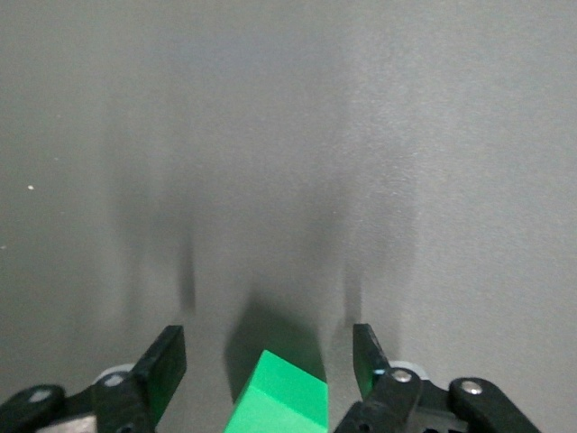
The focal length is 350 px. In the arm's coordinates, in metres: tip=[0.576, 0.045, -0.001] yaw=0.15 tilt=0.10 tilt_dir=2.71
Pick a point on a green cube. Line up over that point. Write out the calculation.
Green cube: at (279, 396)
Spot straight below the gripper: (269, 352)
Gap right in the image ≈ 0.009 m
Gap up in the image ≈ -0.003 m
Image right, in the arm's axes = (cos(yaw), sin(yaw)) = (cos(0.15), sin(0.15)) = (0.989, 0.149)
Image up, in the arm's axes = (-sin(yaw), cos(yaw)) = (-0.149, 0.989)
Move = gap right * image right + gap up * image up = 0.009 * (0.989, 0.149) + (-0.003) * (-0.149, 0.989) = (0.009, -0.002) m
New position = tip + move = (0.576, 0.045) + (0.009, -0.002) = (0.585, 0.043) m
Length of the move = sqrt(0.009^2 + (-0.002)^2) = 0.009 m
Already lined up (within 0.02 m)? 0.009 < 0.02, so yes
